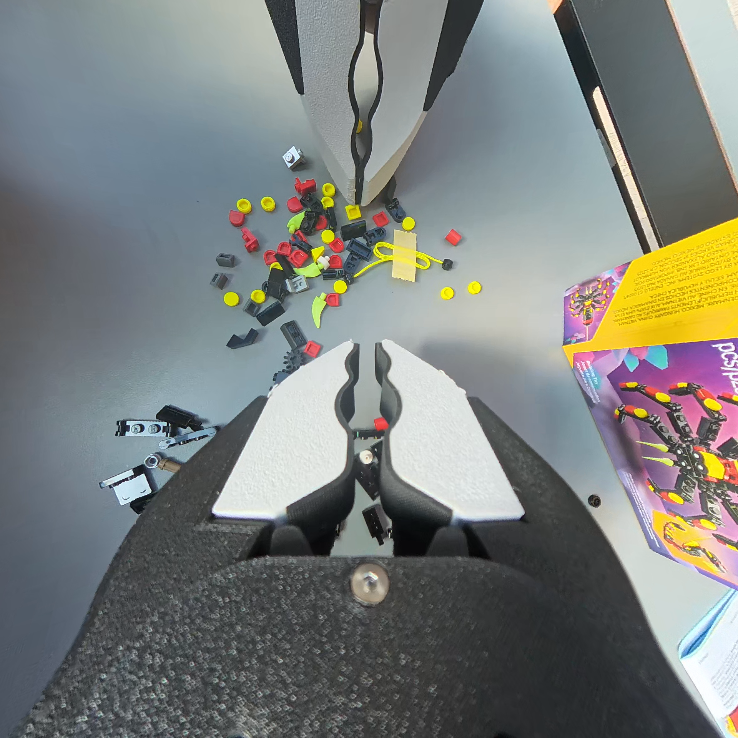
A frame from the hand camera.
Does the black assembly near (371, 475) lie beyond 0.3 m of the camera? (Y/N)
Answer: N
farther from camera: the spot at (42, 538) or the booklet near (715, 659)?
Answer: The farther one is the booklet near (715, 659).
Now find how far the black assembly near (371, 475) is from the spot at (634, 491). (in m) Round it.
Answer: Best guess: 0.18 m.
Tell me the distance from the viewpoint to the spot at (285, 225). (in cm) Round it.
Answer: Maybe 19 cm.
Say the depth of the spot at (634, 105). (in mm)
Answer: The camera is 242 mm from the spot at (634, 105).
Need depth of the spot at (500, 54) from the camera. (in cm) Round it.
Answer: Roughly 22 cm.
